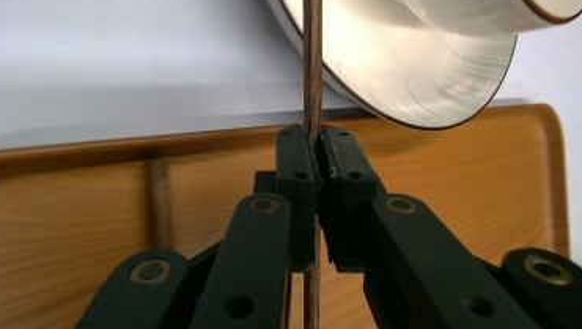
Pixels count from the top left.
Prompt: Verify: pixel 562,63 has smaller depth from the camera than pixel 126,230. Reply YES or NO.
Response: NO

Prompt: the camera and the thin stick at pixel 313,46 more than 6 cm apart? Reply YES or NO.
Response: YES

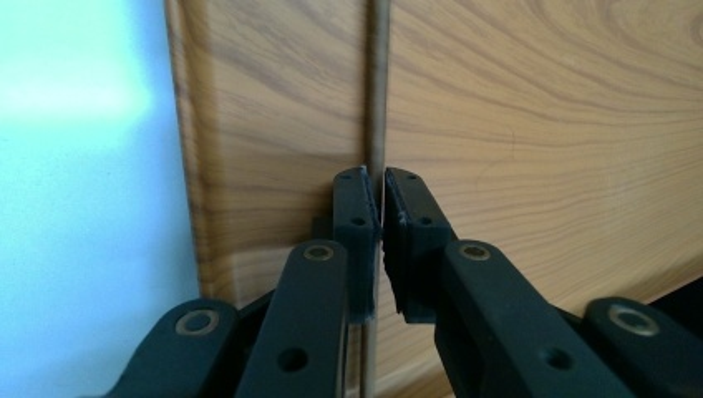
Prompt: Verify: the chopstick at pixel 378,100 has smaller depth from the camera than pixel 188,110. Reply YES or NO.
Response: NO

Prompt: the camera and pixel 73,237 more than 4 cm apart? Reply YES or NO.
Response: YES

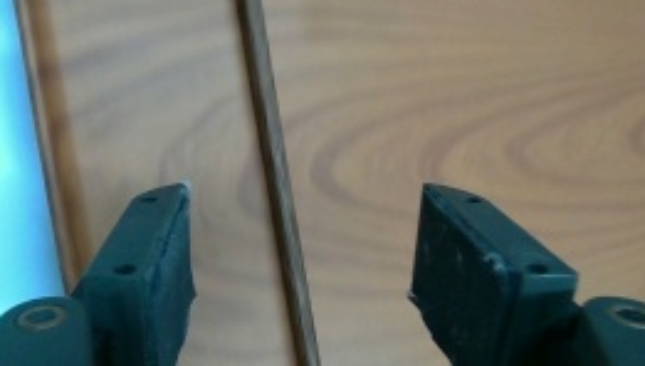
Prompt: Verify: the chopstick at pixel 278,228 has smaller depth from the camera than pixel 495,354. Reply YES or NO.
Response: NO

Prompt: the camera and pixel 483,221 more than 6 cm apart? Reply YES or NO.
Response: YES

